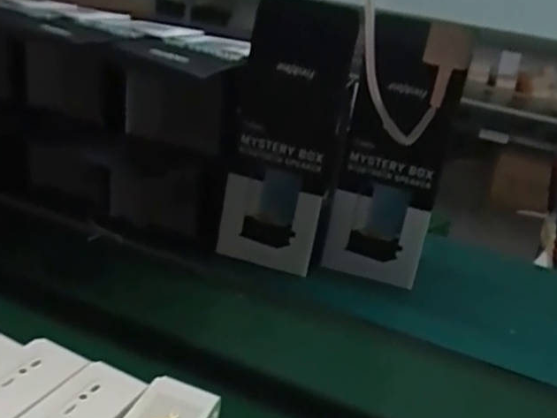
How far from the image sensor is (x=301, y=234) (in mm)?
898

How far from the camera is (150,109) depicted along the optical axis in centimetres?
84.3

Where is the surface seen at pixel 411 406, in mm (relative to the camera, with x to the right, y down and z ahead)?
(162, 241, 753)

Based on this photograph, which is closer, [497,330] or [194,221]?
[497,330]

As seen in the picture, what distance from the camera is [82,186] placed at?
0.98m

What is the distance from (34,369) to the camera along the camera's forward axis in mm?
476

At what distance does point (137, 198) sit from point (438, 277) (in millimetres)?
477

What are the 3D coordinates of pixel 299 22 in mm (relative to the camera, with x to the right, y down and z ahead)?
(26, -230, 781)

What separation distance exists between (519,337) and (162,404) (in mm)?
564

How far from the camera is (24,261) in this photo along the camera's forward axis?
3.557 feet

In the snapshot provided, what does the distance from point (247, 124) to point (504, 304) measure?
18.41 inches

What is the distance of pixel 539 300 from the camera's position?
1.00 m

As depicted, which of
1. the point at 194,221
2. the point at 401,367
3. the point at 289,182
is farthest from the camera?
the point at 194,221

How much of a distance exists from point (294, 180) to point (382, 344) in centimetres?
24.6

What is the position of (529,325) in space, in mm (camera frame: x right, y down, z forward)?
(354, 165, 875)

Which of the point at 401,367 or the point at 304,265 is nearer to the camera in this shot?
the point at 401,367

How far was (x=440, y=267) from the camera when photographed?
3.375 feet

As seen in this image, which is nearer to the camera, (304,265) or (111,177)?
(111,177)

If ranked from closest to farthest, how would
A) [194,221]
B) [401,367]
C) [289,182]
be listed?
[401,367] → [289,182] → [194,221]

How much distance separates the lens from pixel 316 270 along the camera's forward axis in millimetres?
943

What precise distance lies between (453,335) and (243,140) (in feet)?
1.30

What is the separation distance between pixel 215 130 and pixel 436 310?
1.338ft

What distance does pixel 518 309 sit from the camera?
0.93 metres
